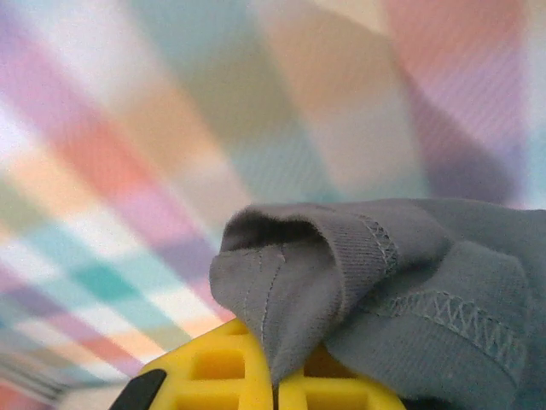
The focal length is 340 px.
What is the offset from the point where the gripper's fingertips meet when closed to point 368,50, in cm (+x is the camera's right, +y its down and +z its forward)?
(7.8, -15.8, 17.1)

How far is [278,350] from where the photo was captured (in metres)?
0.065

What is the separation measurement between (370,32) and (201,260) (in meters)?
0.334

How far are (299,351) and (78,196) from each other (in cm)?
41.7

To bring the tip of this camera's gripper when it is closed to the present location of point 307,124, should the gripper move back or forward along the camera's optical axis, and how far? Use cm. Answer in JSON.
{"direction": "forward", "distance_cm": 21.8}

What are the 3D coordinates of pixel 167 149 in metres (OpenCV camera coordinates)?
(-0.105, -0.058, 0.346)

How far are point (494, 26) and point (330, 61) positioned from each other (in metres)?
0.120

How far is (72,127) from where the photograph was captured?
340mm

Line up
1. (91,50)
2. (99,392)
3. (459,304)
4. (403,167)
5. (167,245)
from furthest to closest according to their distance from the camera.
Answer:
(99,392) → (167,245) → (403,167) → (91,50) → (459,304)

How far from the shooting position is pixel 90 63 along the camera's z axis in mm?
294

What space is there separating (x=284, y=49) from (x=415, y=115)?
128 millimetres

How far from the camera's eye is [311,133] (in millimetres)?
317

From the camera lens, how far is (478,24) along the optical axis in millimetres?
244

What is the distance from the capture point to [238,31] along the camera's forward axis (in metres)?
0.264

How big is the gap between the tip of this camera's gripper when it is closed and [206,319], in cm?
50.0

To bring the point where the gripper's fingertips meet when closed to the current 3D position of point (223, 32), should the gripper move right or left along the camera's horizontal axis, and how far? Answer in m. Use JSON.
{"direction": "left", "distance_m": 0.038}

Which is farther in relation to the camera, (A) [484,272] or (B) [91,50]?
(B) [91,50]

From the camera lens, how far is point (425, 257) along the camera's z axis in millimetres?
73

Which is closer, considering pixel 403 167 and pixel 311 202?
pixel 403 167

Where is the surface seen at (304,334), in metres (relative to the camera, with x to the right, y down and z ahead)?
(0.007, 0.024, 0.063)

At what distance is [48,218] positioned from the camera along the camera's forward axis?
1.432ft

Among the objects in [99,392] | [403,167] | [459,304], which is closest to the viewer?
[459,304]

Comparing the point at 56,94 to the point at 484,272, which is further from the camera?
the point at 56,94

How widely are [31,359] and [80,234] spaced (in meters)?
0.524

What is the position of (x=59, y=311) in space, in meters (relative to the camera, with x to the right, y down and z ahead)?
(-0.378, 0.190, 0.599)

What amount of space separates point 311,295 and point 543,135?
1.100 ft

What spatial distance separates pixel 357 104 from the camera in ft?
0.964
